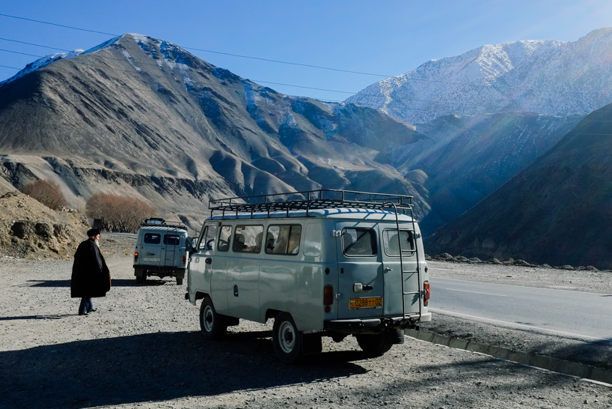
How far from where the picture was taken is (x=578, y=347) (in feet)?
31.3

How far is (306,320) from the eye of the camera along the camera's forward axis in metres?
8.39

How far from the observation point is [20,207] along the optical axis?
4764 centimetres

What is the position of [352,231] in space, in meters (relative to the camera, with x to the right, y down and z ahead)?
(0.66, 0.38, 8.54)

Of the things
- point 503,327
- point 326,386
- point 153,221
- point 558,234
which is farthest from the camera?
point 558,234

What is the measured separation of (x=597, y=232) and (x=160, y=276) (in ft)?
197

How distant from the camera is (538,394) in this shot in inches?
284

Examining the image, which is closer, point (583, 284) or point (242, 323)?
point (242, 323)

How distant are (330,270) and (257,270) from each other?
1.68 meters

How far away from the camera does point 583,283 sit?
2265 centimetres

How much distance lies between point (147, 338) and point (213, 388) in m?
3.68

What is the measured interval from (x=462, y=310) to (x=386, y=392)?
7.73m

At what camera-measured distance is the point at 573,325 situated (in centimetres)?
1183

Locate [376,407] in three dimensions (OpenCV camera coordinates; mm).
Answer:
(783, 2237, 6723)

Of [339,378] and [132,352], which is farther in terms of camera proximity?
[132,352]

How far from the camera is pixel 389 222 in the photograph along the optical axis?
8.95 m

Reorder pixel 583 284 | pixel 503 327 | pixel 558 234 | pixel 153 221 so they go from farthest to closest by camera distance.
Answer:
pixel 558 234 > pixel 153 221 > pixel 583 284 > pixel 503 327

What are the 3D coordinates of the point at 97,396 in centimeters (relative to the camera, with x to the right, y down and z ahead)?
(-245, 226, 721)

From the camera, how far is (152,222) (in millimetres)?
27119

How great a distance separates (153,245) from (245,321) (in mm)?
10735

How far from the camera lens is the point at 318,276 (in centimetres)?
822

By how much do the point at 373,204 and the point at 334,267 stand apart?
1544 mm

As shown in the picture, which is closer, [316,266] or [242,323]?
[316,266]
